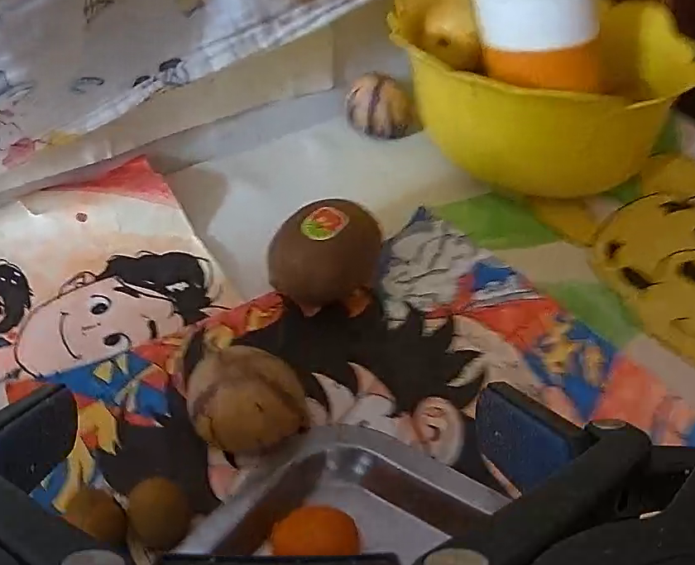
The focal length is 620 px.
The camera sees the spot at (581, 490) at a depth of 7 centimeters.
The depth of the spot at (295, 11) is 38 centimeters.
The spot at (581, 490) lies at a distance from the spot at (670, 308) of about 30 centimeters.
